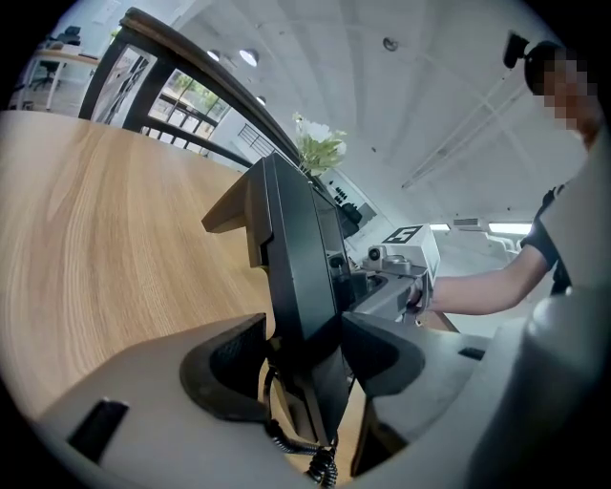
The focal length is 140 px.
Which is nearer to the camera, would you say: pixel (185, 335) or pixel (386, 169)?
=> pixel (185, 335)
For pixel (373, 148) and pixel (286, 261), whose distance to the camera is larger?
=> pixel (373, 148)
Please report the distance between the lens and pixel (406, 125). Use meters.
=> 2.30 meters
